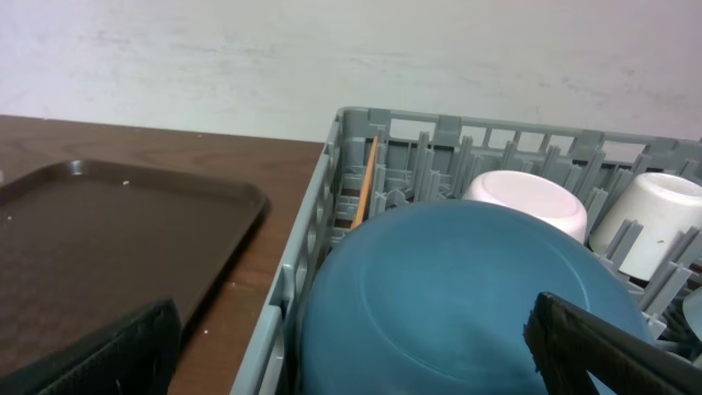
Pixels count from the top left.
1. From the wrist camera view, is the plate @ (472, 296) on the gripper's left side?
nope
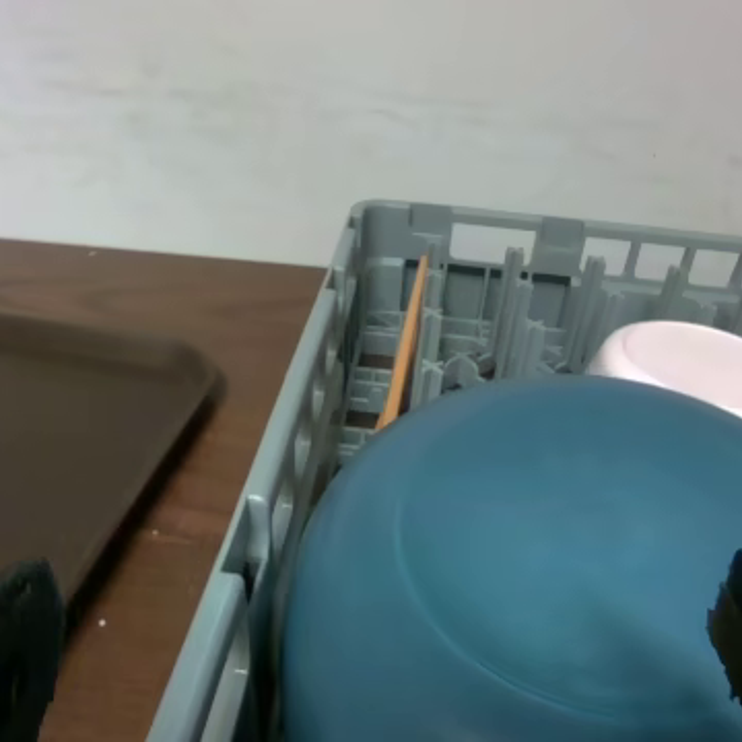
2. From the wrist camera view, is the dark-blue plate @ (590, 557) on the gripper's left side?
nope
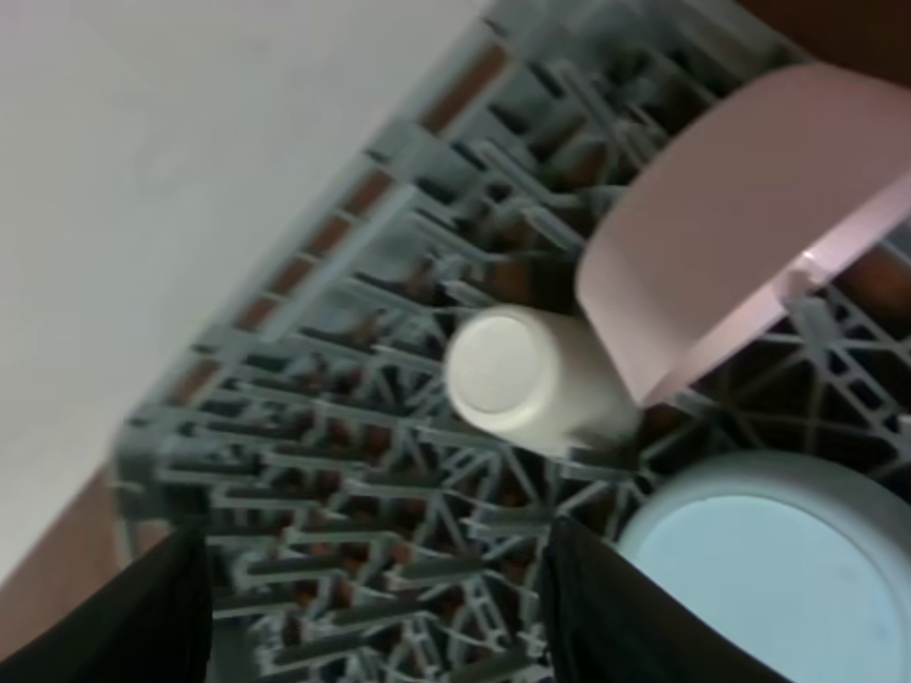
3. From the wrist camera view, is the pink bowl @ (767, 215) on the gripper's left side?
nope
